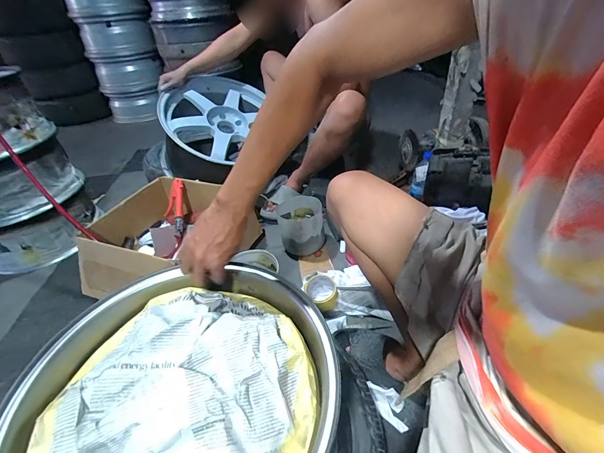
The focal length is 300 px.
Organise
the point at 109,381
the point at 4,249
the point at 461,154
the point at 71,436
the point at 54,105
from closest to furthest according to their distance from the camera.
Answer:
the point at 71,436 < the point at 109,381 < the point at 461,154 < the point at 4,249 < the point at 54,105

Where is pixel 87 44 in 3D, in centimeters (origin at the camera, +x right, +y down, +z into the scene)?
(-153.3, -130.3, 216.1)

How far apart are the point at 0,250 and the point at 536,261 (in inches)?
55.62

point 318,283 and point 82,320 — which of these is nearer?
point 82,320

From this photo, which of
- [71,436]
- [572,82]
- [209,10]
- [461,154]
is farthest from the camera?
[209,10]

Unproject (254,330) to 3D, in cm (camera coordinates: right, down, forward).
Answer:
(-6.5, 14.4, 41.7)

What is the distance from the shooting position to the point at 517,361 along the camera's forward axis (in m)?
0.243

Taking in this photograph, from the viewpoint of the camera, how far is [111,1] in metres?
2.008

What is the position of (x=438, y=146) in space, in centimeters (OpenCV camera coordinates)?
(38.5, -22.5, 85.2)

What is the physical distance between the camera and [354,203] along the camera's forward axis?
19.87 inches

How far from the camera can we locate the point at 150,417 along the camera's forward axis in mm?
331

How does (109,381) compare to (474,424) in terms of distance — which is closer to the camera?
(474,424)

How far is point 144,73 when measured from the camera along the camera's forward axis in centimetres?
221.6

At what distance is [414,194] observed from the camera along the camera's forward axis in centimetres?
104.1

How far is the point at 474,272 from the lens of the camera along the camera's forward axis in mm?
437

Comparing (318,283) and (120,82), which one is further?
(120,82)

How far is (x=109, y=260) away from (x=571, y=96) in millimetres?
915

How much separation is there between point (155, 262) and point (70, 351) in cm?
31.7

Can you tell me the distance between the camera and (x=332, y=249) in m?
1.051

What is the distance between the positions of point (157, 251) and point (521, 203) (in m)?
0.964

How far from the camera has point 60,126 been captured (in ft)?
7.370

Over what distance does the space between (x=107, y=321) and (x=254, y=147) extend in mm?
364

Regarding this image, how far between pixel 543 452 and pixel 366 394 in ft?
0.984
